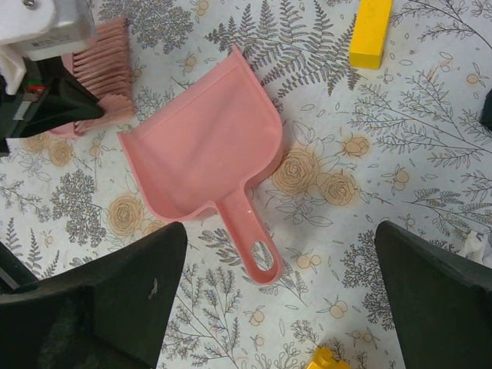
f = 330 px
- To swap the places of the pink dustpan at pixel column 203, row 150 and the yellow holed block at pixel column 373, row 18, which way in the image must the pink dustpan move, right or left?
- Right
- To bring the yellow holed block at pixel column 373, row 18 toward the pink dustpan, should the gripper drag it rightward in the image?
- No
